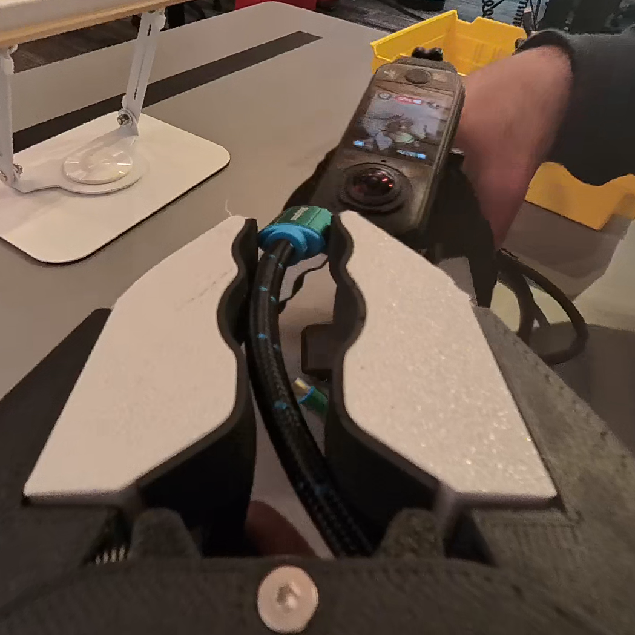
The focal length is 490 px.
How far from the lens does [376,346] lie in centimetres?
8.6

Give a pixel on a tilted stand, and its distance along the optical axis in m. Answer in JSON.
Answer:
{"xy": [86, 189], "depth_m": 0.414}

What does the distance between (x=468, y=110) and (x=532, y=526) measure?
253mm

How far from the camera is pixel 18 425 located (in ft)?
0.233

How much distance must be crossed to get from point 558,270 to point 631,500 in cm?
40.8

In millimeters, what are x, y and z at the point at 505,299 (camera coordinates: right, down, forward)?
(149, -18, 402)

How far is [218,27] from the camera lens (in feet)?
2.495

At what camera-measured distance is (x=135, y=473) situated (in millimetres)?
66

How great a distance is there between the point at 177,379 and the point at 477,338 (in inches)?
2.04

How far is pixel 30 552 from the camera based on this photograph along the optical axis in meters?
0.058

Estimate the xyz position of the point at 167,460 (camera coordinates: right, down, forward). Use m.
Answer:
(-0.020, 0.019, 0.068)

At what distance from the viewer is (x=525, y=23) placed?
268.4cm

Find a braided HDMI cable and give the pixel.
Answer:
(269, 359)

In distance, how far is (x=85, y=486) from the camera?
6.5 centimetres

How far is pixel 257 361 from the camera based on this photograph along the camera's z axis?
90mm
